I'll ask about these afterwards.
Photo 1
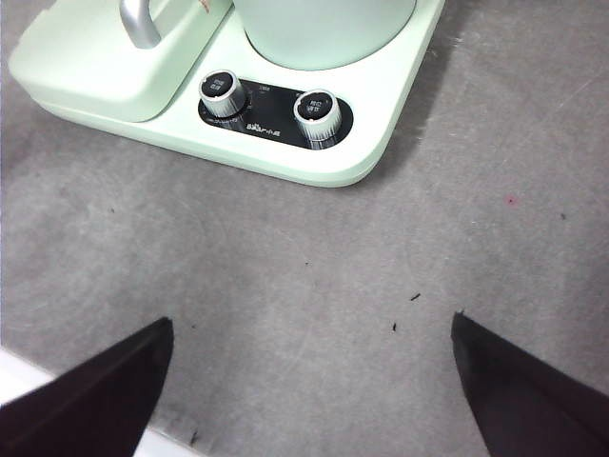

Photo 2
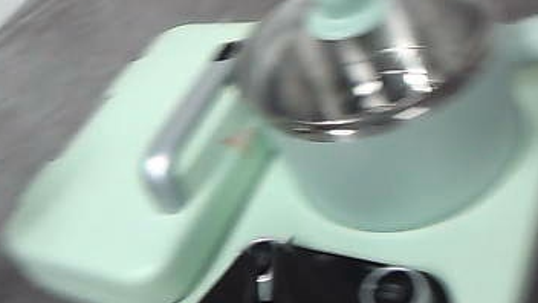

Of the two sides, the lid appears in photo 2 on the right.
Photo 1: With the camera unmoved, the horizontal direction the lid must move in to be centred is right.
